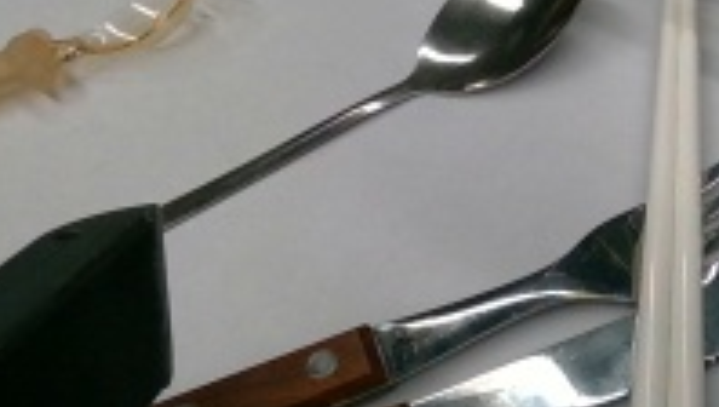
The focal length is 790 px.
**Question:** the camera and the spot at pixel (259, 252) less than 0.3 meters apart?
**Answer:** Yes

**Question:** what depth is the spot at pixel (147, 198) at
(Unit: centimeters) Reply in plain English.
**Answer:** The spot at pixel (147, 198) appears at a camera distance of 20.0 centimeters.

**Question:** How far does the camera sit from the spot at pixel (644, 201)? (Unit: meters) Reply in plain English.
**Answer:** The depth of the spot at pixel (644, 201) is 0.164 meters.

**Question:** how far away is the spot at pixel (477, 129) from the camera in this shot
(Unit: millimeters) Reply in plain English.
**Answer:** In this image, the depth of the spot at pixel (477, 129) is roughly 189 millimeters.

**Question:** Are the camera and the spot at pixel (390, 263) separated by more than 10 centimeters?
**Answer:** Yes

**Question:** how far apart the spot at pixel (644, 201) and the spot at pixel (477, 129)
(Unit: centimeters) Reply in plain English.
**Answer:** The distance of the spot at pixel (644, 201) from the spot at pixel (477, 129) is about 4.5 centimeters.

